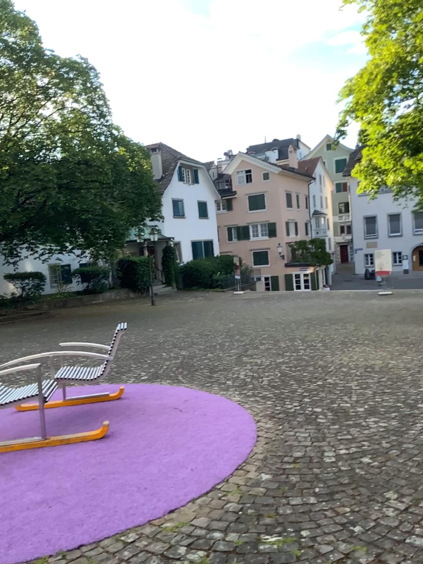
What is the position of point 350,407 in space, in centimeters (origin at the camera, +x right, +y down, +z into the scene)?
(132, 124, 441)

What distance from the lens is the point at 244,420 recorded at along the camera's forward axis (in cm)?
427

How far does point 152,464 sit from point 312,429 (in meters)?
1.40

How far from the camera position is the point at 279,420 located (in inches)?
167

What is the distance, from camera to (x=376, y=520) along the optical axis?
242 centimetres

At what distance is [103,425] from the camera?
4.30m

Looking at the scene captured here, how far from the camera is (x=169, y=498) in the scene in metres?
2.84

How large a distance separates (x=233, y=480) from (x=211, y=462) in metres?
0.32

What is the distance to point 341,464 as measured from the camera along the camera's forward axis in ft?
10.4

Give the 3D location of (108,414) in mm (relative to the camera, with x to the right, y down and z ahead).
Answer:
(-1023, 1380, 4668)

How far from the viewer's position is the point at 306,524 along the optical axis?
2447 mm

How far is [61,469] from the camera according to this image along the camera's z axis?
11.1 feet

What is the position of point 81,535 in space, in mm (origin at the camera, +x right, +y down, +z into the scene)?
(-678, 1364, 2459)

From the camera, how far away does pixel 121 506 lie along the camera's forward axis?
277cm
